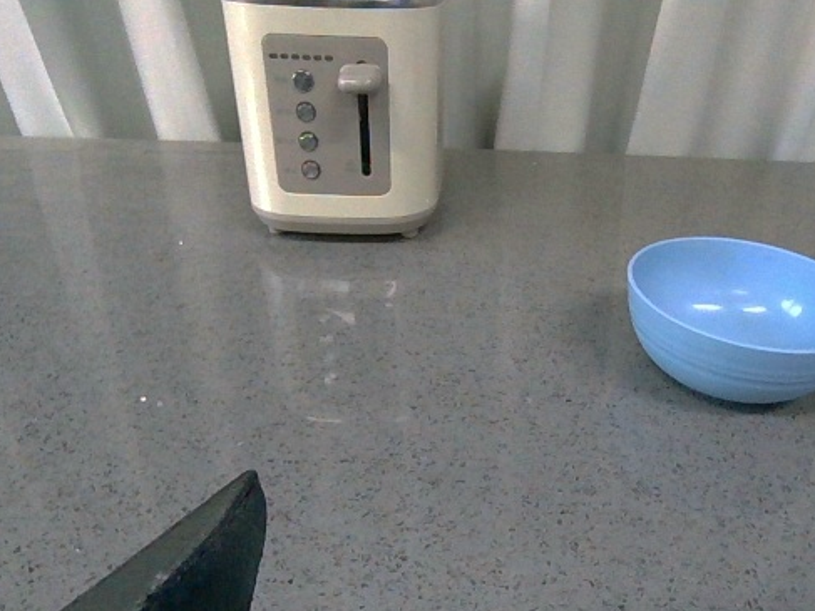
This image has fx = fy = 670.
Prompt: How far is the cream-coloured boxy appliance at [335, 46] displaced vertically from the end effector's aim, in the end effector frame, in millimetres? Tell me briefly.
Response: 27 millimeters up.

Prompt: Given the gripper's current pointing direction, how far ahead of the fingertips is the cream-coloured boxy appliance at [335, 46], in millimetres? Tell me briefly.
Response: Something like 417 millimeters.

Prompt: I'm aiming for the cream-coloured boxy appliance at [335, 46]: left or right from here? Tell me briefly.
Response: From what I can see, left.

